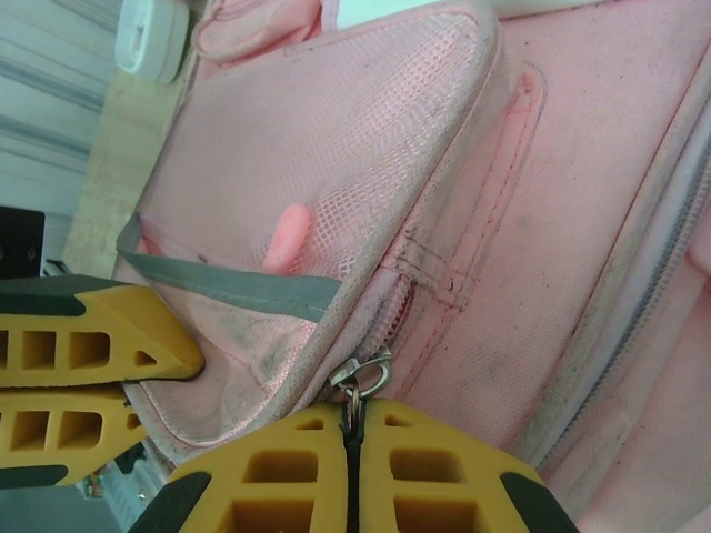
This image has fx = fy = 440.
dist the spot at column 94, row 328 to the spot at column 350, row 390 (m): 0.08
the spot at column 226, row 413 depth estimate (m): 0.11
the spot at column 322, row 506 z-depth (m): 0.06
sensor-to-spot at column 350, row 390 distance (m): 0.09
